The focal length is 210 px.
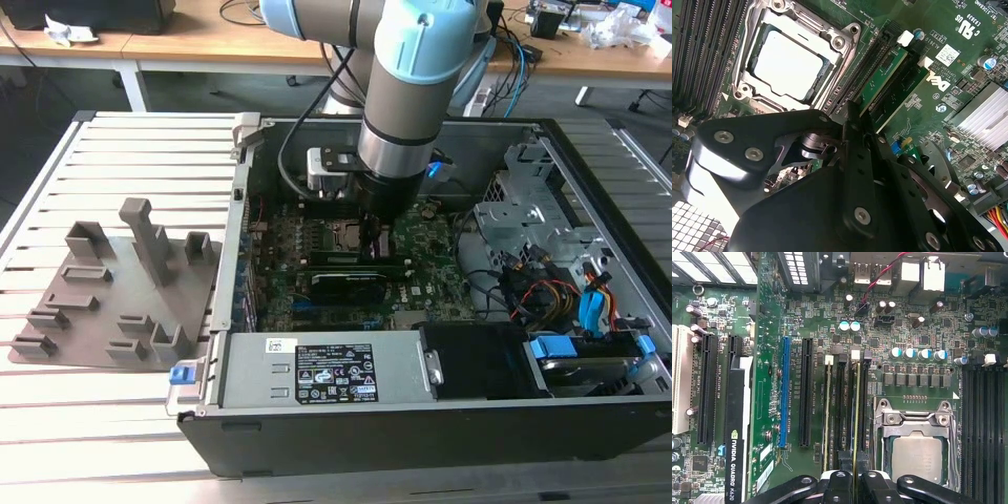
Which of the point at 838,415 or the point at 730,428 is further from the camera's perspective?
the point at 838,415

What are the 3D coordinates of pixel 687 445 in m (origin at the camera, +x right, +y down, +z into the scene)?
(-0.129, 0.055, 0.174)

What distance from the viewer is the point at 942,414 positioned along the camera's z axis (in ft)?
0.59

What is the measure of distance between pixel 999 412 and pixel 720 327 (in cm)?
26.0

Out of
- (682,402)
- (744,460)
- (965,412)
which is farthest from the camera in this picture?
(965,412)

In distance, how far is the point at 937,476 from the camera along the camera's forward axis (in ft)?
0.58

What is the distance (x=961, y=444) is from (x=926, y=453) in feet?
0.12

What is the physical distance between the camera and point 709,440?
171 millimetres

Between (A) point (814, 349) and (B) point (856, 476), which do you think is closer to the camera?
(B) point (856, 476)

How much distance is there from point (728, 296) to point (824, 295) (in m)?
0.08

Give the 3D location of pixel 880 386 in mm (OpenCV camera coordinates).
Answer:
(36, 4, 185)

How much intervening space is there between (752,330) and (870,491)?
0.10 m

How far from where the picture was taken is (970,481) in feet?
0.60

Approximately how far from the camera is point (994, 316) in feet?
0.63

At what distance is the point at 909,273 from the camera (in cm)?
16.0

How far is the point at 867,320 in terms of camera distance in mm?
186

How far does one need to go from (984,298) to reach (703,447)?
0.936 ft

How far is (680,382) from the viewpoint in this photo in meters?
0.16

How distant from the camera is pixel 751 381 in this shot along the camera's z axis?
0.11 m

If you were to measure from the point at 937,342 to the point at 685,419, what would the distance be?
22.7cm

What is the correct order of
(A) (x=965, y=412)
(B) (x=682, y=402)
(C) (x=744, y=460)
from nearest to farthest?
(C) (x=744, y=460) < (B) (x=682, y=402) < (A) (x=965, y=412)

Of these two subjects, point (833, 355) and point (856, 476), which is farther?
point (833, 355)

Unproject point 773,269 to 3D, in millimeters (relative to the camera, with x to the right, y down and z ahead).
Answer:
(-42, -70, 130)
